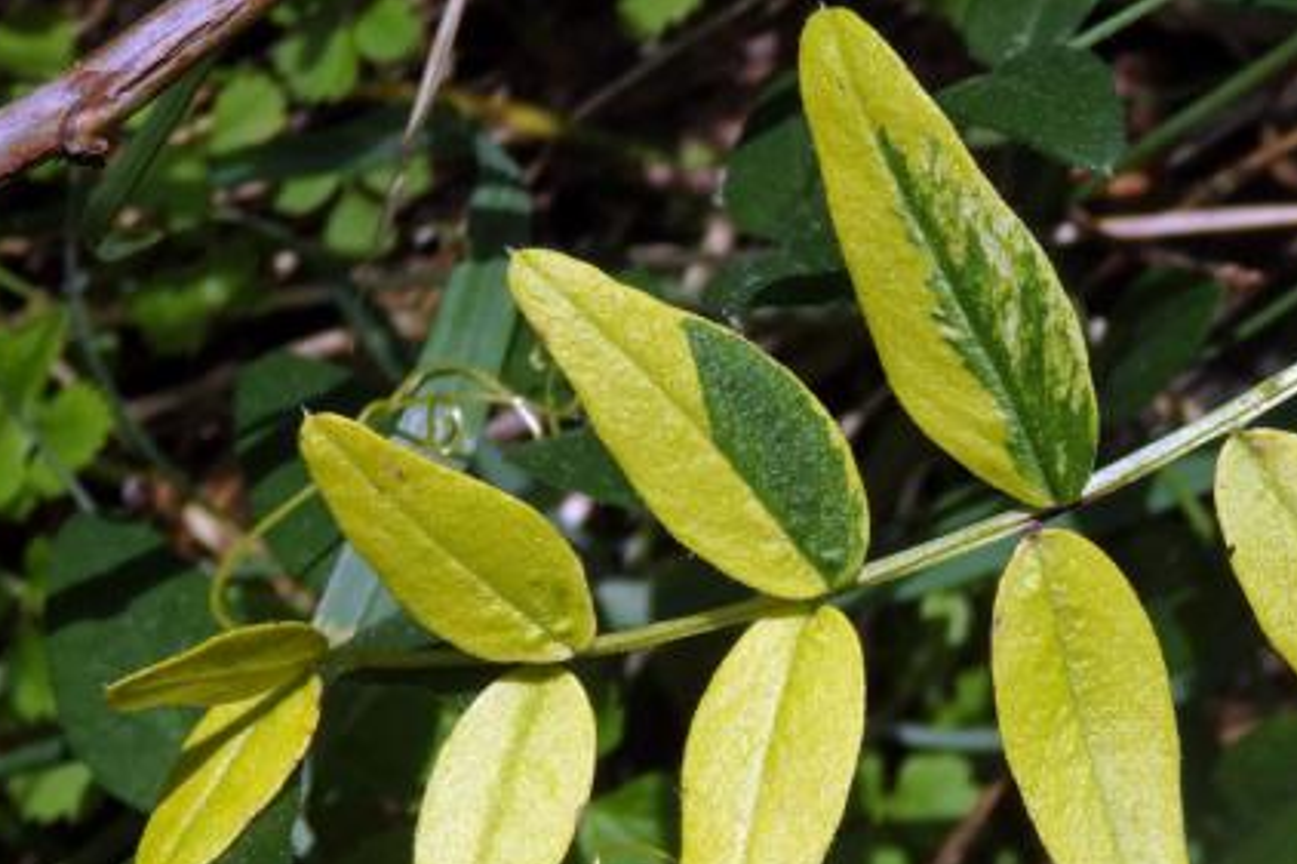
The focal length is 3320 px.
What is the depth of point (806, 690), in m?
0.143
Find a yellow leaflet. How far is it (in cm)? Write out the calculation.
Pixel: (948, 275)
Endpoints: (812, 16), (1064, 496)
Size in pixels = sqrt((1064 - 812)^2 + (496 - 16)^2) = 542 px
Real size ≈ 2.3 cm
Depth = focal length * real size / size in pixels = 3320 * 2.3 / 542 = 14.1 cm
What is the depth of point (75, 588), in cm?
17.9
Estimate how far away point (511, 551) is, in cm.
14.1
